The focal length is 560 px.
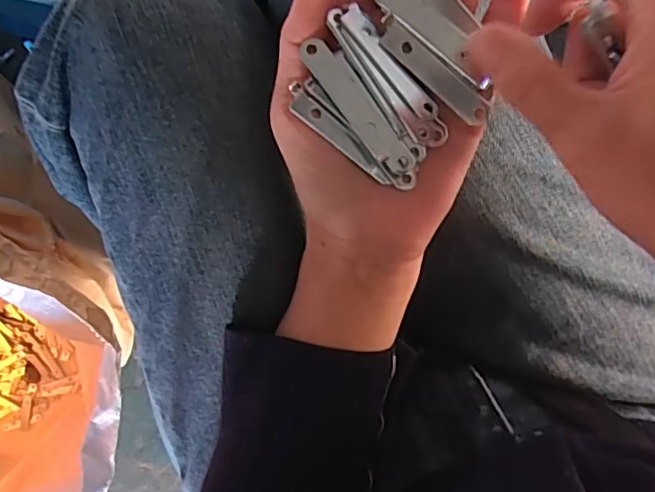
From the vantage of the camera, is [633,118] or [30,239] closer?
[633,118]

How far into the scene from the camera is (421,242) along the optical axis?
231 millimetres

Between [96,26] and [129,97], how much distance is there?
0.03 meters

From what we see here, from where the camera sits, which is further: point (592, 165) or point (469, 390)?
point (469, 390)

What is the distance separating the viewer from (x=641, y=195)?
6.75 inches

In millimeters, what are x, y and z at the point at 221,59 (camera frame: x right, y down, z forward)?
(-45, -78, 235)

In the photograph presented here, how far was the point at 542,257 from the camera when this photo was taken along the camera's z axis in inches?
10.50

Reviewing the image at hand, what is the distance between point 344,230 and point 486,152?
7.7 centimetres

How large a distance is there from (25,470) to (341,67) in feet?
2.34

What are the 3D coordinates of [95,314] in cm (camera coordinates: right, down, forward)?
(-15.5, 4.6, 37.4)

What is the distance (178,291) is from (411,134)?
12.9 centimetres

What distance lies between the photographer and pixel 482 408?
11.21 inches

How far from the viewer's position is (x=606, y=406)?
0.961 ft

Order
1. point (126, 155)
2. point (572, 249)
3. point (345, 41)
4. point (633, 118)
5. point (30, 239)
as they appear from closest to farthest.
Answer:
point (633, 118) → point (345, 41) → point (126, 155) → point (572, 249) → point (30, 239)

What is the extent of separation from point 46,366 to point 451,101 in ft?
2.30

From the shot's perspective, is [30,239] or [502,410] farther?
[30,239]

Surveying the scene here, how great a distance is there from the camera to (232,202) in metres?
0.24

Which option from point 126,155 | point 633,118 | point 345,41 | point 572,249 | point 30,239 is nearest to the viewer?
point 633,118

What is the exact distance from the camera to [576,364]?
0.968 feet

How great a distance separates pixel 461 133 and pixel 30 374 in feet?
2.37

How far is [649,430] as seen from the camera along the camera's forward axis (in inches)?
10.93

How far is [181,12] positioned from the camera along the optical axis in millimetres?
230

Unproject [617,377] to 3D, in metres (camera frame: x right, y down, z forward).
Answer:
(0.154, 0.070, 0.297)
